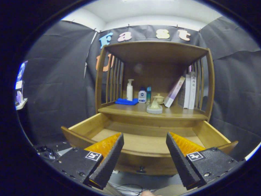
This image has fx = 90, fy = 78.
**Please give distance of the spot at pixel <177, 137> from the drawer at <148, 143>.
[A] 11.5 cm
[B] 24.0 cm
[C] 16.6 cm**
[B]

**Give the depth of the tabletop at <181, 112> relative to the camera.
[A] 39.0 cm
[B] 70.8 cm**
[A]

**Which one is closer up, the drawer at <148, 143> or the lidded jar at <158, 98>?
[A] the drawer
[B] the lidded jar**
[A]

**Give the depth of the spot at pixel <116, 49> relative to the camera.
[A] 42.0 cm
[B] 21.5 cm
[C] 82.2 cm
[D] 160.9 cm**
[A]

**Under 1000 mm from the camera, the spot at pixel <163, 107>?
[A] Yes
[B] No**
[A]

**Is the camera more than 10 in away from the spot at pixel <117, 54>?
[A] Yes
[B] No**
[A]

